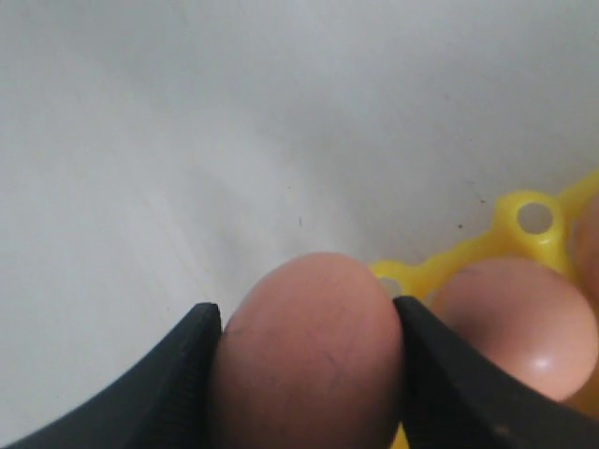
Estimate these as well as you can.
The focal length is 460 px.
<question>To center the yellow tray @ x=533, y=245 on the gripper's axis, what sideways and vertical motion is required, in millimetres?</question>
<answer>Right by 65 millimeters, up by 17 millimeters</answer>
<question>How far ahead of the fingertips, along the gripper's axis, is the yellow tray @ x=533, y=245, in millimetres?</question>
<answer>17 millimeters</answer>
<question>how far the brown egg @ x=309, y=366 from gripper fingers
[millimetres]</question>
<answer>32 millimeters</answer>
